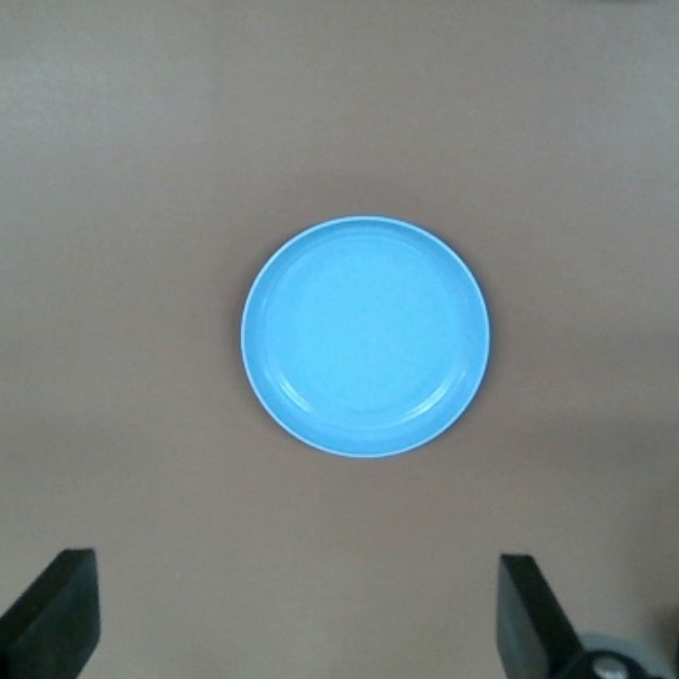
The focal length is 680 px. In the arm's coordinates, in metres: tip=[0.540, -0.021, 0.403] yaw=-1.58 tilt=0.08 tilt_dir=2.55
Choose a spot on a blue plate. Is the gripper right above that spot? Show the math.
Blue plate: at (366, 321)
Going straight down, the gripper lands at: (351, 307)
Offset right in the image ~ 0.012 m
Offset up in the image ~ -0.011 m
Image right, in the arm's axes = (cos(yaw), sin(yaw)) = (cos(-1.58), sin(-1.58)) = (-0.009, -1.000)
Image up, in the arm's axes = (-sin(yaw), cos(yaw)) = (1.000, -0.009)
Move = offset right * image right + offset up * image up = 0.012 * (-0.009, -1.000) + (-0.011) * (1.000, -0.009) = (-0.011, -0.012) m
New position = tip + move = (0.540, -0.021) + (-0.011, -0.012) = (0.529, -0.033) m
Length of the move = sqrt((-0.011)**2 + (-0.012)**2) = 0.016 m
Lined up (within 0.02 m)? 0.016 < 0.02, so yes
